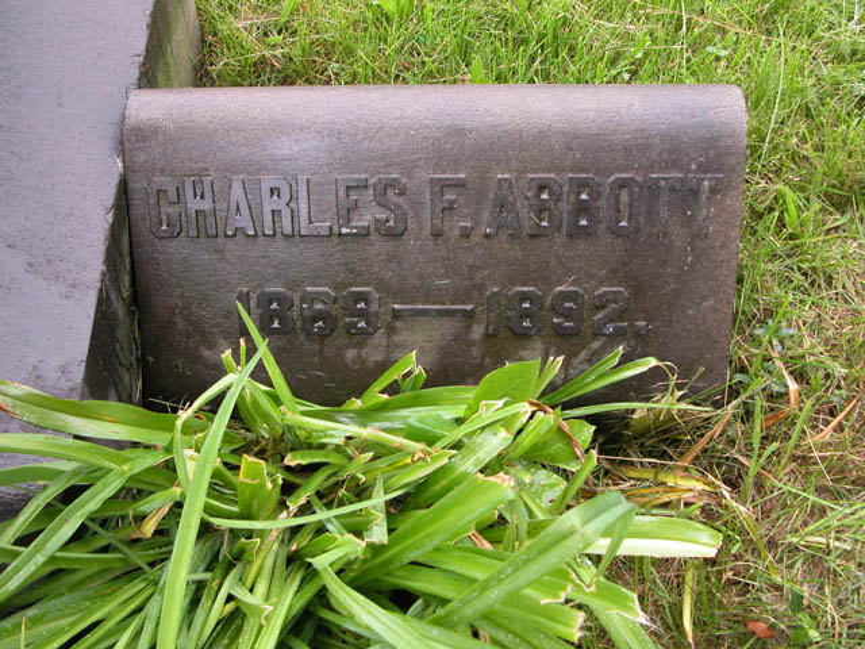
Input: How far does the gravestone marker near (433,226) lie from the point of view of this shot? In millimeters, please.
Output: Its depth is about 1036 mm.
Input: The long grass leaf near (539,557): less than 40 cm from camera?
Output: nope
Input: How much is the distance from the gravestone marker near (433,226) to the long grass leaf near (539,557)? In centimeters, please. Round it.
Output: approx 36 cm
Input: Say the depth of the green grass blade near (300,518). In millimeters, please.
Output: 838 mm, roughly.
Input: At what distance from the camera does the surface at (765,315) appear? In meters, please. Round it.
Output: 1.15 m, roughly.
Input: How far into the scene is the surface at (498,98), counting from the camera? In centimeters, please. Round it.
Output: Around 104 cm.
